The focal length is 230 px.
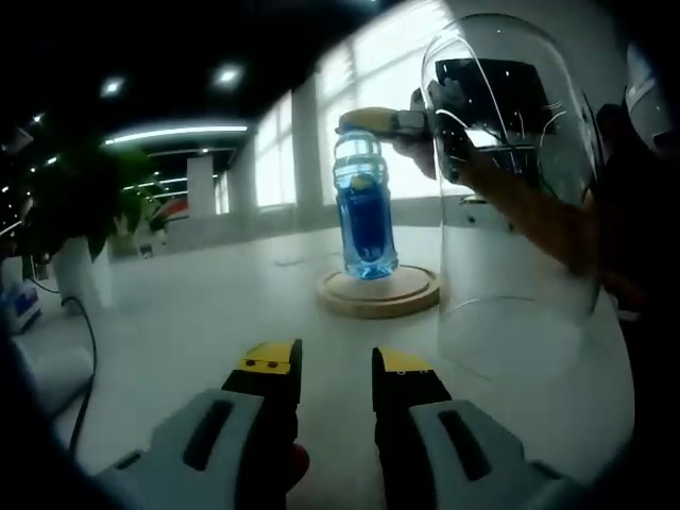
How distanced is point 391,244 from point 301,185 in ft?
9.195

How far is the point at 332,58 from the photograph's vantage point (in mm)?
1976

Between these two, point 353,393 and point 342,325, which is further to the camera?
point 342,325

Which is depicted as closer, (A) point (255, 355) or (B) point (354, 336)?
(A) point (255, 355)

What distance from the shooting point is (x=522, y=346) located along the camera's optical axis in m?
0.132

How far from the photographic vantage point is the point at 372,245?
0.866 feet

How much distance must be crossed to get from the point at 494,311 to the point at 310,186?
8.810 ft

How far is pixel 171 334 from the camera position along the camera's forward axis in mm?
196

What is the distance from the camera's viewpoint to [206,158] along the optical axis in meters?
4.568

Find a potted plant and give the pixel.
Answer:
[79,214]

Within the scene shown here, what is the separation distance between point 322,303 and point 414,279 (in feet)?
0.418

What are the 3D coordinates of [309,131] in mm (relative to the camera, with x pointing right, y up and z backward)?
(-454, 1463, -2548)

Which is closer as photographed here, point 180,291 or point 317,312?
point 317,312

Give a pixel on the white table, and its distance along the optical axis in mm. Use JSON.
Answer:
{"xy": [202, 307], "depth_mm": 281}

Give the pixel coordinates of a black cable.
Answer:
[92,352]

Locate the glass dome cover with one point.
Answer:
(510, 192)

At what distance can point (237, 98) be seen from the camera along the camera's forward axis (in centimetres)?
274.5

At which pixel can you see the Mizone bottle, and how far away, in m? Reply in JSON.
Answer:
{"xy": [367, 217], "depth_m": 0.256}

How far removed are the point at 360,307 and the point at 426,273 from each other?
13.5 cm

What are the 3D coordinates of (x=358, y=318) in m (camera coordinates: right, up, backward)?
(0.014, -0.078, -0.239)

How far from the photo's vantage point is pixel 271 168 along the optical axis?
3633 mm

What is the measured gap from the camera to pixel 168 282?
0.419m
